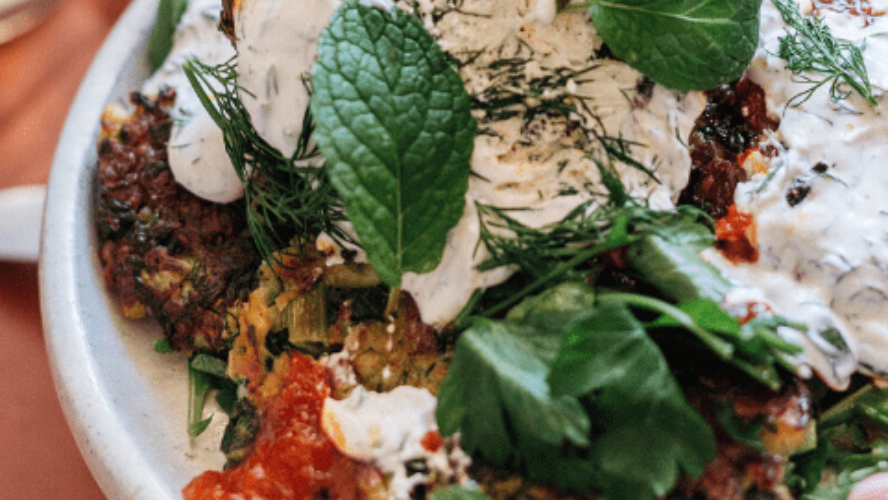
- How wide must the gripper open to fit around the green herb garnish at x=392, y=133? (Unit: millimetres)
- 27 millimeters
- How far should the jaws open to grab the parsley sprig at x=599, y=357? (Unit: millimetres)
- 53 millimeters
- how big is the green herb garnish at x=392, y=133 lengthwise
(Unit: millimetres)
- 48 millimeters
